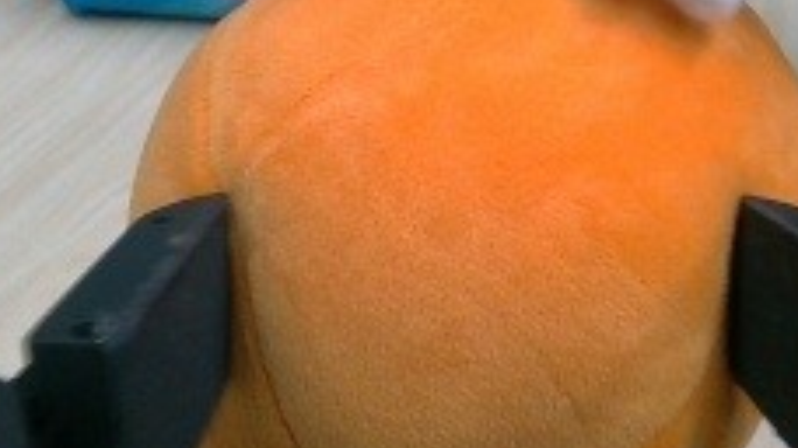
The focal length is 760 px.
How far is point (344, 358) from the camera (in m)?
0.081
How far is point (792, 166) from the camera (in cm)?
10.0
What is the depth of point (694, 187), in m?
0.088
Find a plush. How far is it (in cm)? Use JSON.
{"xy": [481, 134], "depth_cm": 8.5}
